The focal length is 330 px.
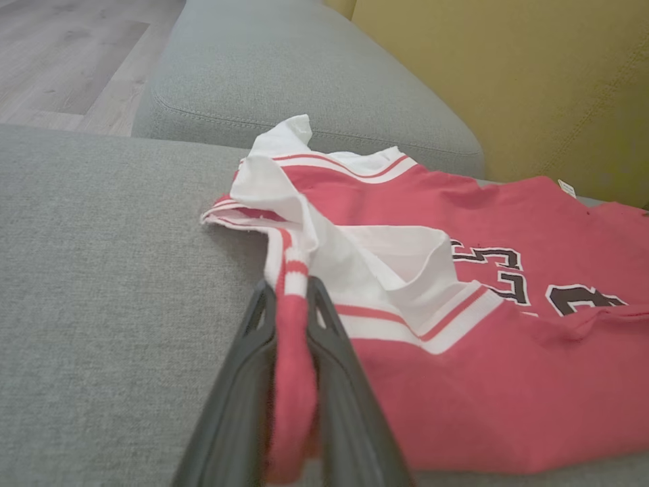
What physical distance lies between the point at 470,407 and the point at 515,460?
3.1cm

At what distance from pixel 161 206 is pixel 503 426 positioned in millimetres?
211

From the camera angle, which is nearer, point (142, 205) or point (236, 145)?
point (142, 205)

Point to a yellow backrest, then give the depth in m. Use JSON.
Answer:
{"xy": [533, 82], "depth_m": 0.563}

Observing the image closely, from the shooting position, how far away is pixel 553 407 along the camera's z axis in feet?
0.50

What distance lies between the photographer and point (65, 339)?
0.12 metres

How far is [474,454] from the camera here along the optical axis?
12.3 centimetres

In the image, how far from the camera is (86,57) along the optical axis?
1242 millimetres

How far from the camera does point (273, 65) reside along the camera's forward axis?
514 mm

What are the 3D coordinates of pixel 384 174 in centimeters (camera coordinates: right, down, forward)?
(5.0, -5.7, 28.7)

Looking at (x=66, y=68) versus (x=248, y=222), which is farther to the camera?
(x=66, y=68)

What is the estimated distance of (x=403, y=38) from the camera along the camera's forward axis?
93.6 centimetres

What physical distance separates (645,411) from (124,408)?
0.780ft

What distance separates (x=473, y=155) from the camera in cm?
57.0

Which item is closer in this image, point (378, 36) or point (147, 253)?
point (147, 253)

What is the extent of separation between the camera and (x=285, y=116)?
17.73 inches

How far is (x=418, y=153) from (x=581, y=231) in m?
0.27

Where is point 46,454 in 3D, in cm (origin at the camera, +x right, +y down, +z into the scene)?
(-9.3, 7.1, 9.5)
